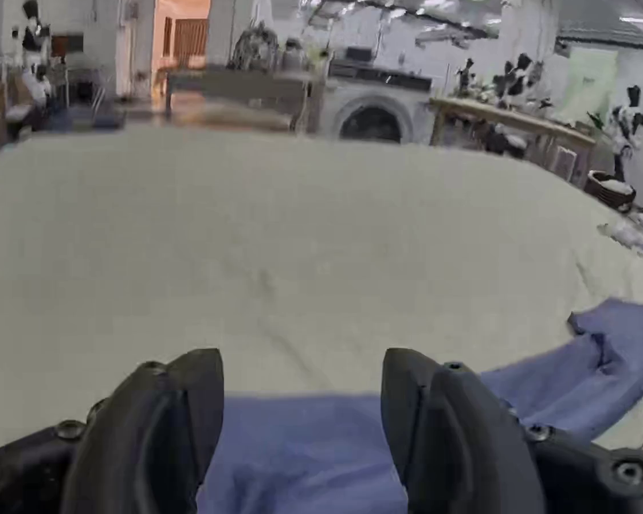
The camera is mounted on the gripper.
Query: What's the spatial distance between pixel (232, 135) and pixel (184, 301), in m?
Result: That's roughly 0.783 m.
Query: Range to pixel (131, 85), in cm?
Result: I'd say 487.8 cm.
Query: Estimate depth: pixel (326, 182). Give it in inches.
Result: Roughly 28.3 in.
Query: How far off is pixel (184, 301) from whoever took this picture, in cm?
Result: Its depth is about 34.4 cm.
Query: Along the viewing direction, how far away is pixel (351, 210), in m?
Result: It's about 0.611 m away.
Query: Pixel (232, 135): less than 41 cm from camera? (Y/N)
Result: N
